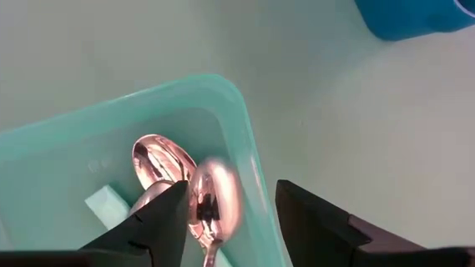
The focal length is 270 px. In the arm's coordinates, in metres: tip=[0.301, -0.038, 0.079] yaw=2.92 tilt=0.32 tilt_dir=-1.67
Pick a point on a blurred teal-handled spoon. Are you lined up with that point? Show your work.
Blurred teal-handled spoon: at (214, 204)
Spot straight below the gripper: (233, 171)
Gap right in the image ≈ -0.013 m
Gap up in the image ≈ -0.020 m
Image right, in the arm's axes = (cos(yaw), sin(yaw)) = (cos(2.92), sin(2.92)) = (-0.976, 0.220)
Image up, in the arm's axes = (-sin(yaw), cos(yaw)) = (-0.220, -0.976)
Move = gap right · image right + gap up · image up = -0.013 · (-0.976, 0.220) + (-0.020) · (-0.220, -0.976) = (0.017, 0.017) m
Goal = tip + move = (0.301, -0.038) + (0.017, 0.017) = (0.318, -0.021) m
Length of the move = √(0.017² + 0.017²) = 0.024 m
Lined up (within 0.02 m)? 0.024 ≥ 0.02, so no
